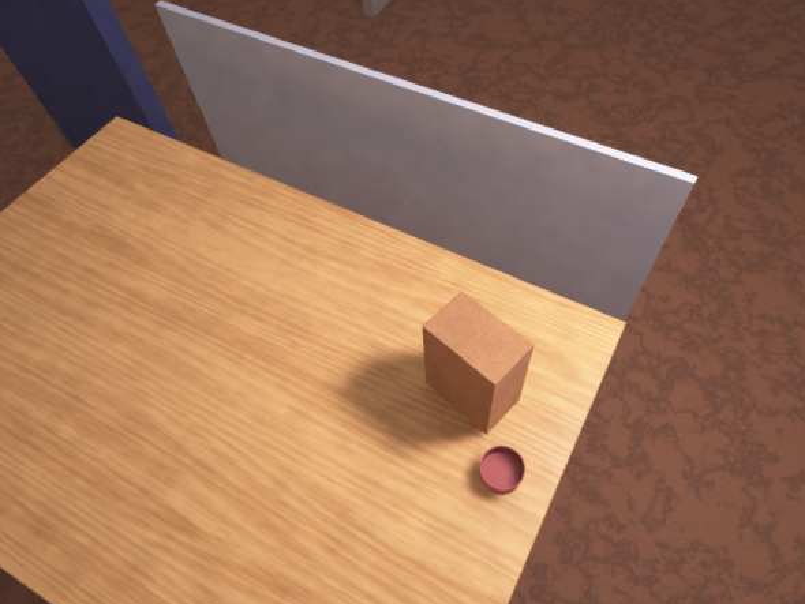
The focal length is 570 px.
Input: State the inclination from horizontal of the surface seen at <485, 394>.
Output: 90 degrees
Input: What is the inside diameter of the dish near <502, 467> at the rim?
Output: 3 inches
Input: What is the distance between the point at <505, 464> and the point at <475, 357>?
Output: 9 inches
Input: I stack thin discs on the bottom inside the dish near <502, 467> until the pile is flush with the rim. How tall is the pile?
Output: 1 inch
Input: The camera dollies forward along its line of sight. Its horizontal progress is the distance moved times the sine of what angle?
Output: 34 degrees
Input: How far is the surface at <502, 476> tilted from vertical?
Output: 90 degrees
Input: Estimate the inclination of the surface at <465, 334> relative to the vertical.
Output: 90 degrees
